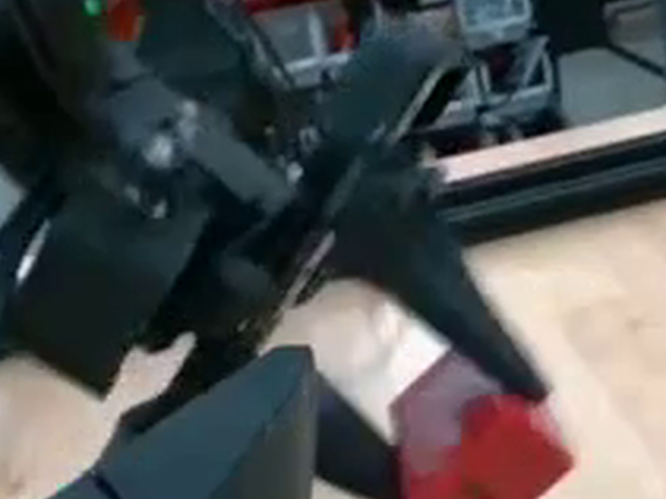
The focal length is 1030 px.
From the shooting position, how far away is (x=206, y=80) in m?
0.577

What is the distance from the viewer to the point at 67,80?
281 mm

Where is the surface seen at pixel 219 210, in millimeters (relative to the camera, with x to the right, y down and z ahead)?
(-31, -11, 287)

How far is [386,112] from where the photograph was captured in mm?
273

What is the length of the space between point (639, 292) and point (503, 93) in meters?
1.791

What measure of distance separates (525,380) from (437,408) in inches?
1.20

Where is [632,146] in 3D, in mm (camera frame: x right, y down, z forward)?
(204, -70, 681)

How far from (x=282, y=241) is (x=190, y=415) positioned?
21.0 cm

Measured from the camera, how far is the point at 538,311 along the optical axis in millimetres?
539

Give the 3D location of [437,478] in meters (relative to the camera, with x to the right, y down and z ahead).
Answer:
(0.030, 0.064, 0.290)

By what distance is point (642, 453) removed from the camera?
40.7 cm

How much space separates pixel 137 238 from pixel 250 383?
0.167 meters

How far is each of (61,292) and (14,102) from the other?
0.171 ft

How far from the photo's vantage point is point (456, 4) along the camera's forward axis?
2173mm

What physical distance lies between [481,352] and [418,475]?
40 millimetres

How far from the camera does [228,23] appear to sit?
1.913 ft

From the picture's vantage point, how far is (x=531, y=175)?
0.678 metres

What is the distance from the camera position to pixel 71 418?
0.545m
